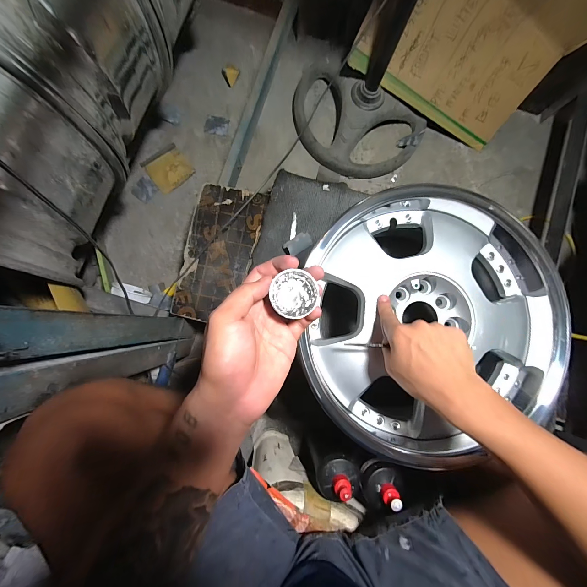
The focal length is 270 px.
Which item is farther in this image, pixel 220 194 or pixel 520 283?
pixel 220 194

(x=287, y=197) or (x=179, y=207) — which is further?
(x=179, y=207)

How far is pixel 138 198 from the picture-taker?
2.528 ft

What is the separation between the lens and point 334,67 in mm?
823

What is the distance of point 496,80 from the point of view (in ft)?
2.513

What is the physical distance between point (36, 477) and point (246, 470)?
22.9 cm

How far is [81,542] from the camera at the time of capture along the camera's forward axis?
0.208 meters

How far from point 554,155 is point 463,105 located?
366 mm

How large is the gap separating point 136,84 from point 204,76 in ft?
1.497

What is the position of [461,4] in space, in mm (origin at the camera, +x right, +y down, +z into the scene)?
(414, -713, 661)

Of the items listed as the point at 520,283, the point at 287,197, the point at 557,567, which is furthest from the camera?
the point at 287,197

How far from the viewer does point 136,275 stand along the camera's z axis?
74.5 cm

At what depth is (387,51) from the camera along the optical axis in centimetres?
65.2

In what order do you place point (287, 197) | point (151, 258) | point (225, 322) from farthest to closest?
1. point (151, 258)
2. point (287, 197)
3. point (225, 322)

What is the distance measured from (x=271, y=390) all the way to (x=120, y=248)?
0.739 m

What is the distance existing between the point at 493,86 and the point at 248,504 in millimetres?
1167

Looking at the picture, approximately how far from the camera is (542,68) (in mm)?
753

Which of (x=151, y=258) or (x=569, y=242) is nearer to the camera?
(x=151, y=258)

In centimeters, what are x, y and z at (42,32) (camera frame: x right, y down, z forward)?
(-32.0, -33.2, 34.2)

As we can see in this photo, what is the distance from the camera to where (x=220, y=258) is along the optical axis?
0.596 meters

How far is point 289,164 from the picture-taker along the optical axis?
835 mm

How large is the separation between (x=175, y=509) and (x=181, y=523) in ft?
0.042

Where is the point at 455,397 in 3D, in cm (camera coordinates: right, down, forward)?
(16.7, 10.7, 27.6)
